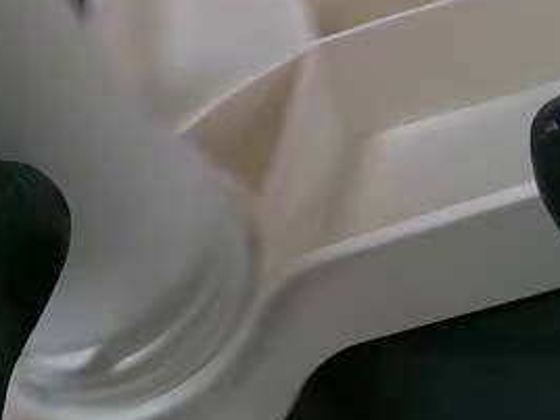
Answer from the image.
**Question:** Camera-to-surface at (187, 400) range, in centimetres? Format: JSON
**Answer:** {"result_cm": 14.8}

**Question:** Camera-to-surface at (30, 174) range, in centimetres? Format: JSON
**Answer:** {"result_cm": 9.7}

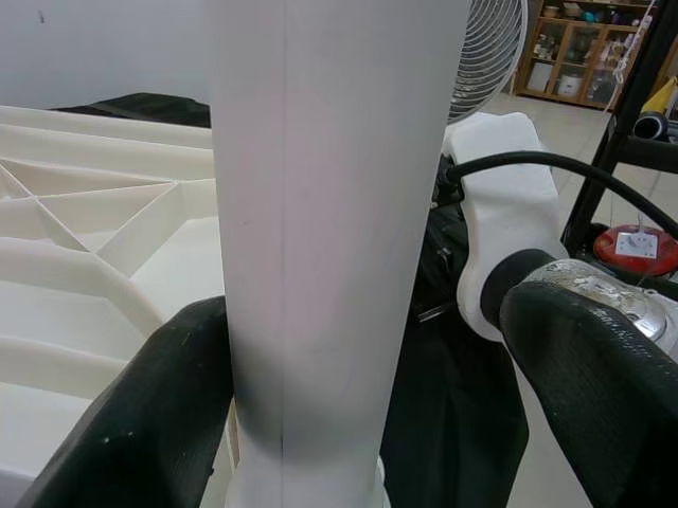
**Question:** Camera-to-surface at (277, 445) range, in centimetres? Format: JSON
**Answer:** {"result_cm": 8.5}

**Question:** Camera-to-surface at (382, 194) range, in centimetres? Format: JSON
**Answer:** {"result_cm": 6.2}

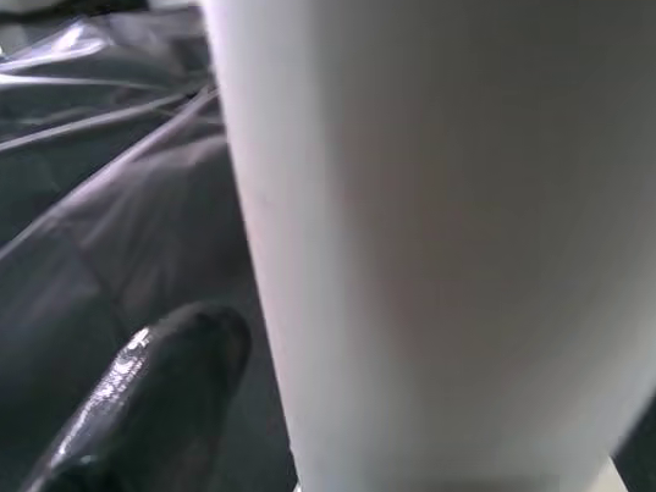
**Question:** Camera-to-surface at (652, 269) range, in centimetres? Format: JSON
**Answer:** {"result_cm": 5.4}

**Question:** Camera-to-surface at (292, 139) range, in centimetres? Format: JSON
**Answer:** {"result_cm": 4.9}

